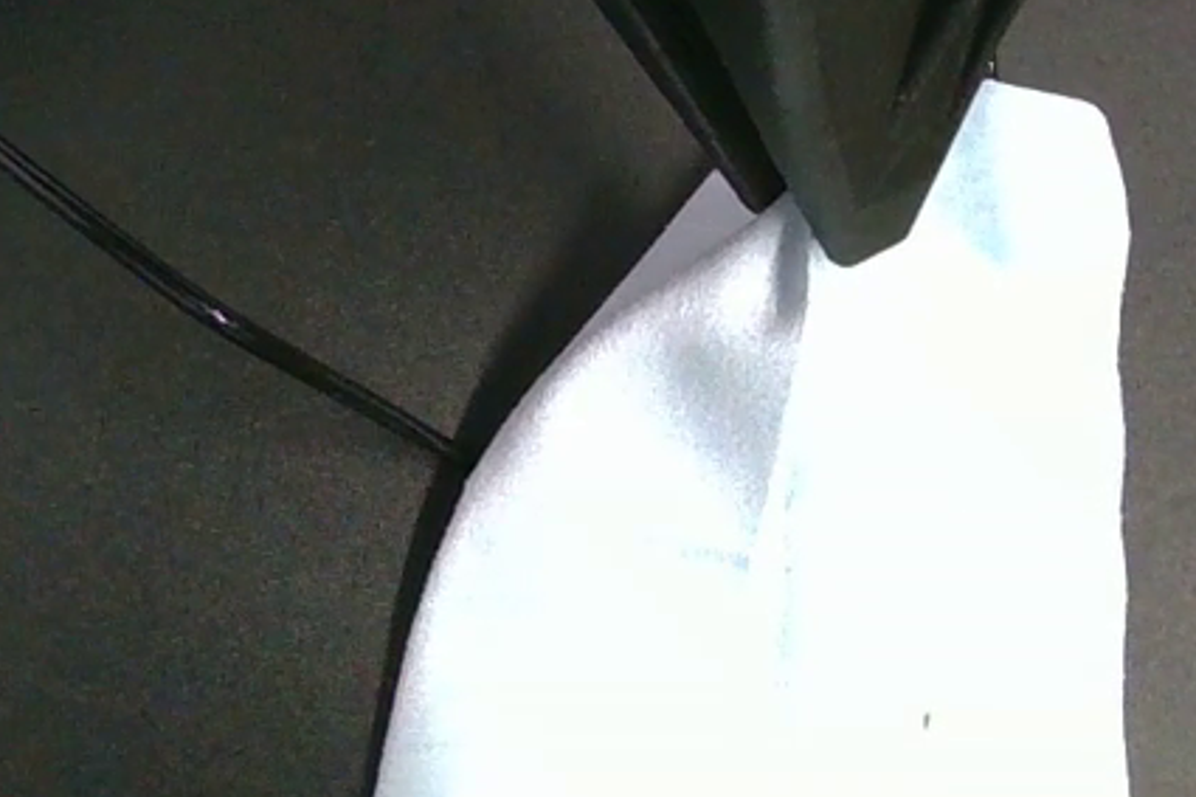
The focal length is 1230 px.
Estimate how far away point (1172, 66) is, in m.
0.197
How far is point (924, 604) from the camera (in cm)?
16.6
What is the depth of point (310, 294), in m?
0.169
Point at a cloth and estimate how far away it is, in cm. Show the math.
Pixel: (761, 705)
Edges: (451, 529), (1118, 529)
Size in the image = 1118 − 451 = 667 px
Real size ≈ 9.4 cm
Distance = focal length × real size ÷ size in the image = 1230 × 9.4 ÷ 667 = 17.3 cm
